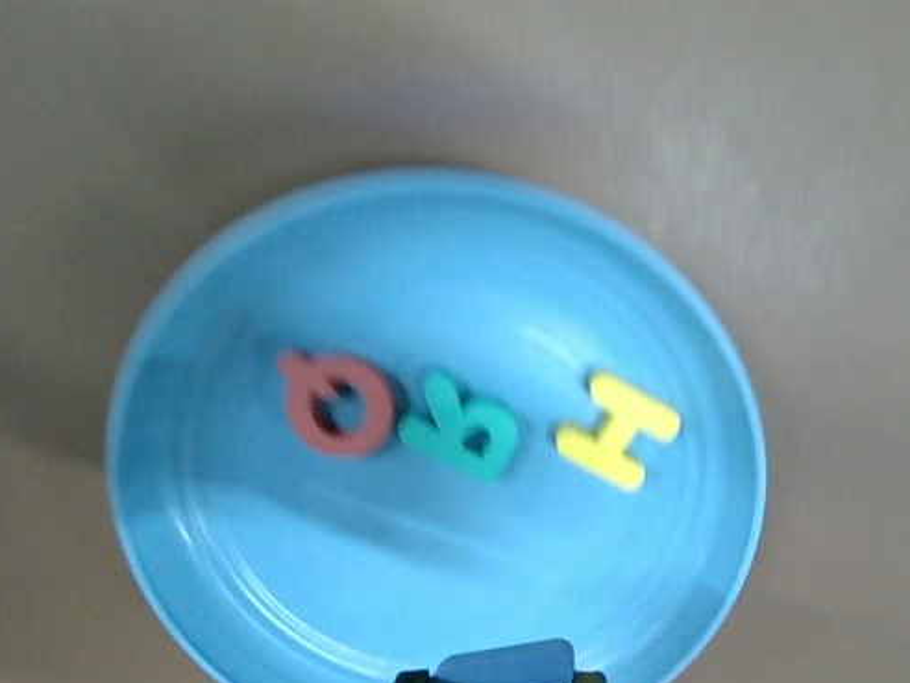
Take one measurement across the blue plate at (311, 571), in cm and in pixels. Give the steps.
Real size ~ 19.0 cm
Edge pixels: (109, 479), (759, 420)
Apparent size = sqrt((759 - 109)**2 + (479 - 420)**2) = 653 px
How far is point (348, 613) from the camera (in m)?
0.250
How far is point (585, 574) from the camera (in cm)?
25.0
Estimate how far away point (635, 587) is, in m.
0.250
